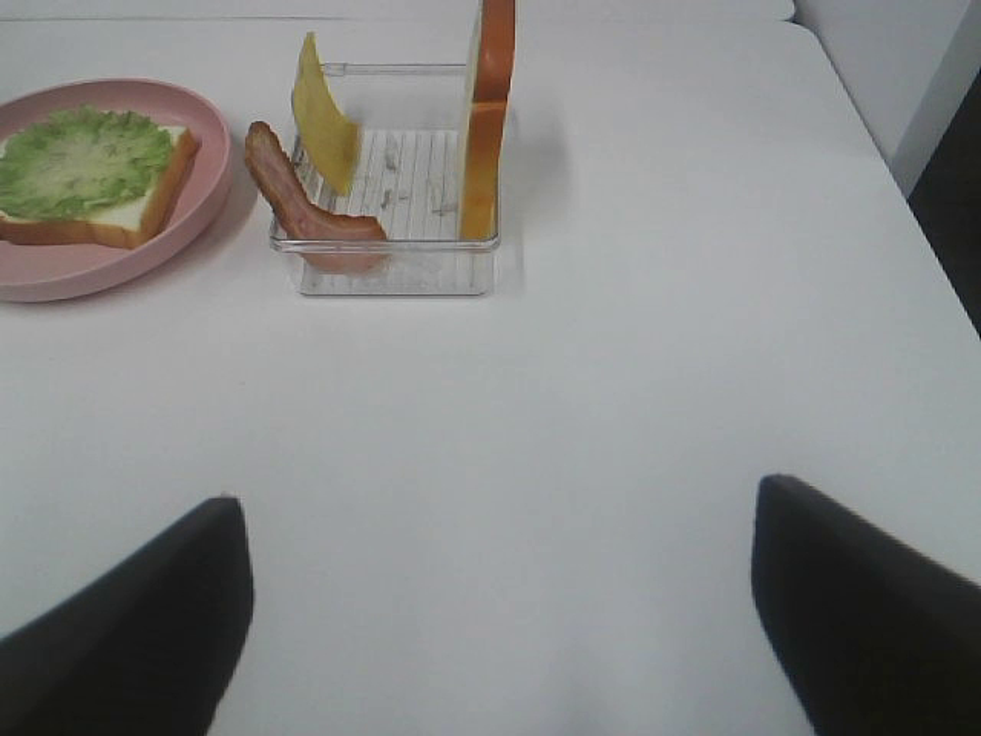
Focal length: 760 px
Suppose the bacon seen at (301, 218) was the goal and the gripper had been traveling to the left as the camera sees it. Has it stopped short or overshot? Stopped short.
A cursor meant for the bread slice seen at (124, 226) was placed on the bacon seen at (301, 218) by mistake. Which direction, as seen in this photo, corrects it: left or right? Left.
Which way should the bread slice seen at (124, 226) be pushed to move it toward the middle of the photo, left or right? Right.
